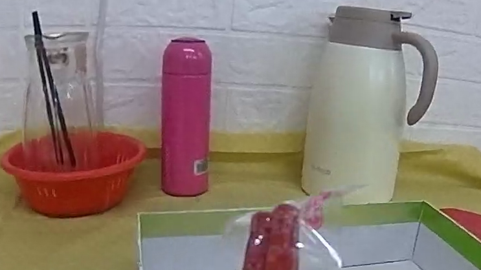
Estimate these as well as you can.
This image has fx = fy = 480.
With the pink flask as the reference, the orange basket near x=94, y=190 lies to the left in the picture.
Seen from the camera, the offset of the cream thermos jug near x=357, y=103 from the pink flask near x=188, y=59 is 208mm to the right, 50mm down and 34mm forward.
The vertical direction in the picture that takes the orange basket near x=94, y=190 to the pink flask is up.
